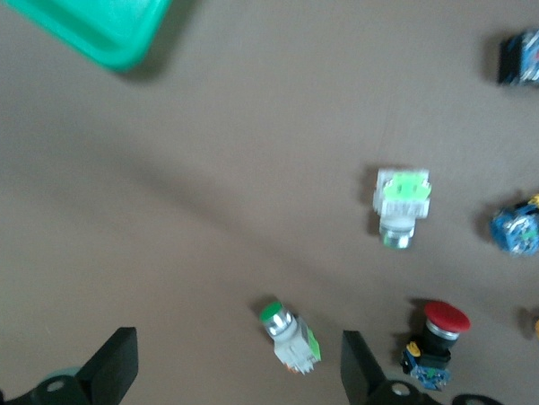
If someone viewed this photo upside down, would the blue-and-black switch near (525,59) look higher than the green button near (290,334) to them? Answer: no
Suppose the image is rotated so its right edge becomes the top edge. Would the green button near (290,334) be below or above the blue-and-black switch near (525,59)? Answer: below
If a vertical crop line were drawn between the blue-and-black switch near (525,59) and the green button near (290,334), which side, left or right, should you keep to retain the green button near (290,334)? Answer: left
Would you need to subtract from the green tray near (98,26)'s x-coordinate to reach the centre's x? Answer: no
